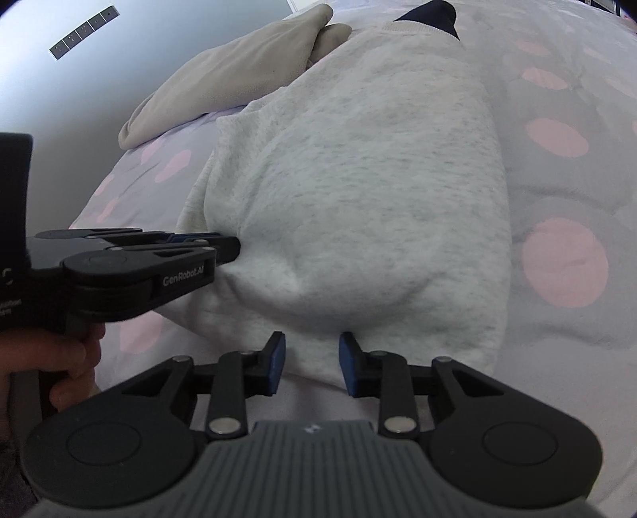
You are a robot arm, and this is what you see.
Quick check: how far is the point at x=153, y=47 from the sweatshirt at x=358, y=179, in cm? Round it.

Approximately 189 cm

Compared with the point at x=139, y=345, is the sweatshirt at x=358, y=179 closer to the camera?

Yes

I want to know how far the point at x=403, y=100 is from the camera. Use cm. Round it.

Approximately 17 cm

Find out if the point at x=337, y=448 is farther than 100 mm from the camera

No

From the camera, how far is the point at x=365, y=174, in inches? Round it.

Approximately 6 in

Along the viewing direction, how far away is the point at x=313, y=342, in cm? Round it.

Approximately 16 cm

